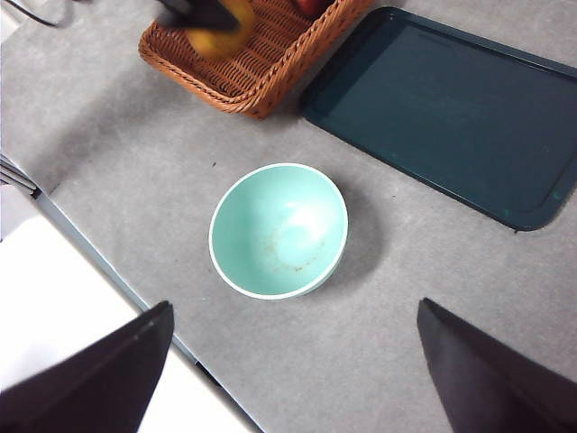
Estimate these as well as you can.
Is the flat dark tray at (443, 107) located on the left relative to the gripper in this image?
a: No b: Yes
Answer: a
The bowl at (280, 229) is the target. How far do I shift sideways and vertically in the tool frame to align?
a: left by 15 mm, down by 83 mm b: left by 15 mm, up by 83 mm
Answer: a
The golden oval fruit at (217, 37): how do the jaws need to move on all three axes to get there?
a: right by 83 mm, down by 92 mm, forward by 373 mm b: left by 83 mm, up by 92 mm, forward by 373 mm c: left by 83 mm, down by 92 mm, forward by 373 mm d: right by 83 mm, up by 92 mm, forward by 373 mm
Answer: b
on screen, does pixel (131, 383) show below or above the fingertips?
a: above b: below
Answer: b
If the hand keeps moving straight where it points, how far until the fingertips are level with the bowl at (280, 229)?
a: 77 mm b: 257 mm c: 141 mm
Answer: b
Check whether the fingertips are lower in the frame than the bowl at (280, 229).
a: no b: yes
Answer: b
